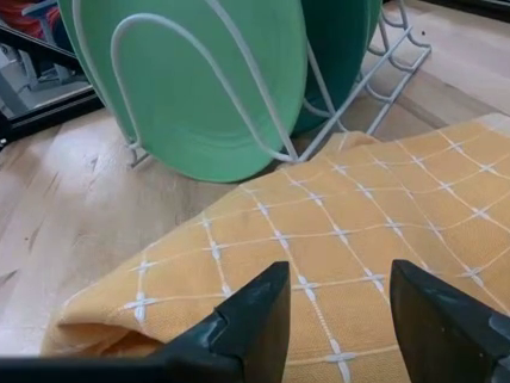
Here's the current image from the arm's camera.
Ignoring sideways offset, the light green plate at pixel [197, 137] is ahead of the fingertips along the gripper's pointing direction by 0.274 meters.
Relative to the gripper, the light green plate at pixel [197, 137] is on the left.
